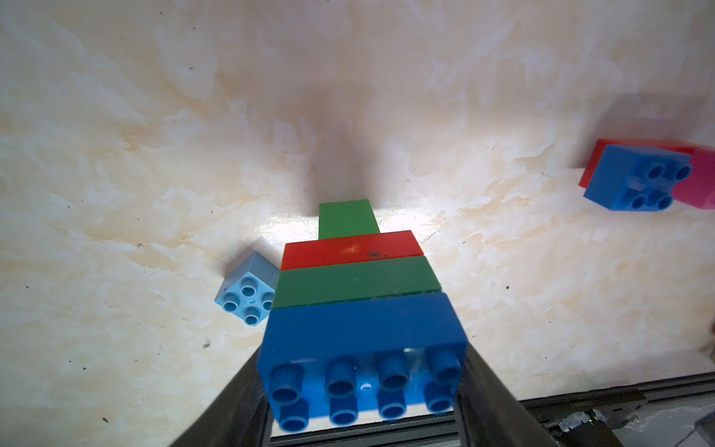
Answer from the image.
What distance separates the green block at pixel (x=383, y=278) from the camera? No need to be exact. Say it as you would aloud.
Answer:
four inches
